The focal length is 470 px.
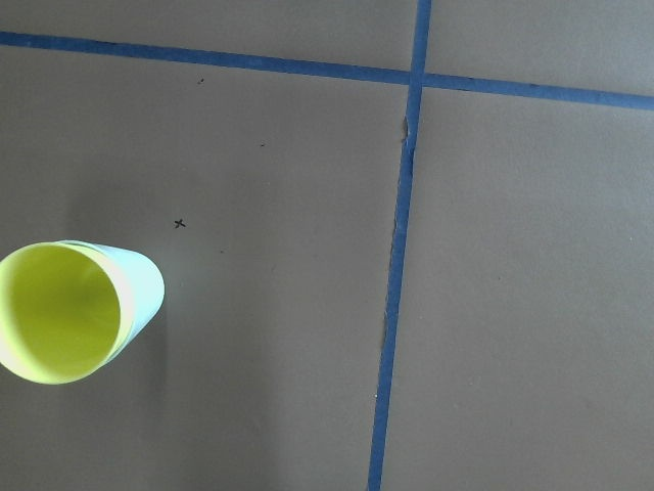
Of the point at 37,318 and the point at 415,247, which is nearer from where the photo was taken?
the point at 37,318

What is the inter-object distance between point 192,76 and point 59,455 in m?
0.30

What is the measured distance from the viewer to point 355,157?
0.35 metres

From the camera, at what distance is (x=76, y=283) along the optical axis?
0.33 meters

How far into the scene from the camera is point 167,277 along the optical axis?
13.88 inches

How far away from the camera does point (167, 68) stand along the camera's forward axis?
0.35 m

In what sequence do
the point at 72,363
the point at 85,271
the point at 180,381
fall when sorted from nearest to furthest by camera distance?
the point at 72,363, the point at 85,271, the point at 180,381

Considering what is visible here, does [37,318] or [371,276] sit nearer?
[37,318]

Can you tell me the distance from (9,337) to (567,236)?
14.84 inches

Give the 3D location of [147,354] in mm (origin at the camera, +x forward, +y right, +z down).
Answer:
(355, -136, 83)

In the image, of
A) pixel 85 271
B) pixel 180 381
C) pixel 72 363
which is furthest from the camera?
pixel 180 381

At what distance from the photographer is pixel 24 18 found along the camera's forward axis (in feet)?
1.12

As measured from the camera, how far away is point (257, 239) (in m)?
0.35

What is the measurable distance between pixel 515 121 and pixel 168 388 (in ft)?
1.08

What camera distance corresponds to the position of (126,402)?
35.6 centimetres

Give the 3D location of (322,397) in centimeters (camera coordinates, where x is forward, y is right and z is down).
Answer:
(35.9, -0.5, 11.7)

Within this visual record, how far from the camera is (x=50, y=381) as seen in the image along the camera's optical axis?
26.0 centimetres

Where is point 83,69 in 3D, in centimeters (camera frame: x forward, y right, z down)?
(34.5, -17.9, -12.8)

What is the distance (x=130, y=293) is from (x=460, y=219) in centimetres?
23.4

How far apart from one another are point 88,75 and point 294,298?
0.22 metres

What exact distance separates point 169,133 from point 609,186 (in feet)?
1.09

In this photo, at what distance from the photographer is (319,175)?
352 mm
